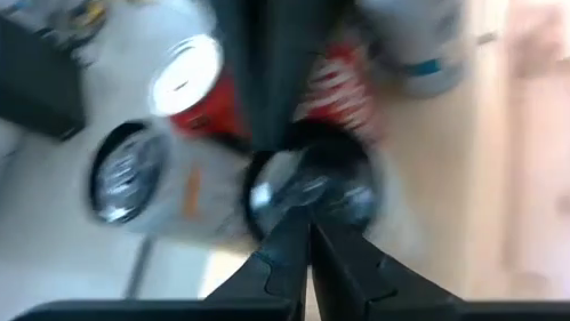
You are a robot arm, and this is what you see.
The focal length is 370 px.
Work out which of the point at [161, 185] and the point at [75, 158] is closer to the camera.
The point at [161, 185]

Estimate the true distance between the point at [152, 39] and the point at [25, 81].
696 mm

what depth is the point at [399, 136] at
282 mm

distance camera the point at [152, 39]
2124 mm

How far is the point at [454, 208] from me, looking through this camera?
384 mm

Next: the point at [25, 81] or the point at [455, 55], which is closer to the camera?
The point at [455, 55]

